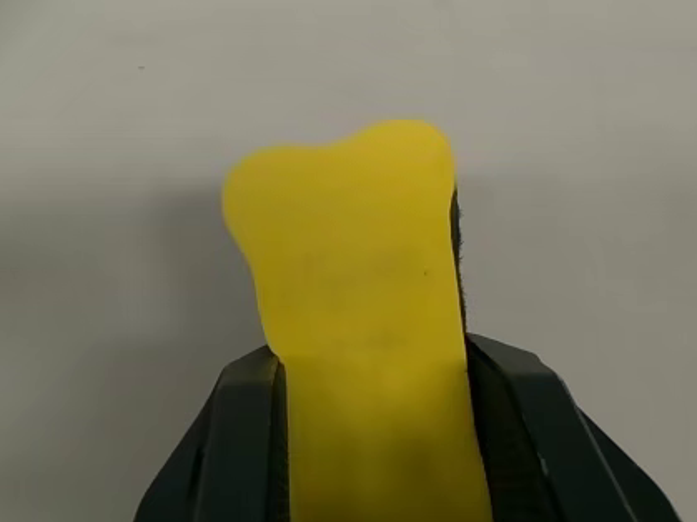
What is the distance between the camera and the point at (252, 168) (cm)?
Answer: 10.3 centimetres
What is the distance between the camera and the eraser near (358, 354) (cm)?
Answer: 8.8 centimetres
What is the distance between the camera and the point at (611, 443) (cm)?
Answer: 7.0 centimetres
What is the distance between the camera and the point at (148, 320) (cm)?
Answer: 11.6 centimetres
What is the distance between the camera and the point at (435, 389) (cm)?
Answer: 8.6 centimetres
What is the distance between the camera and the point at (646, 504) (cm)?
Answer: 6.4 centimetres
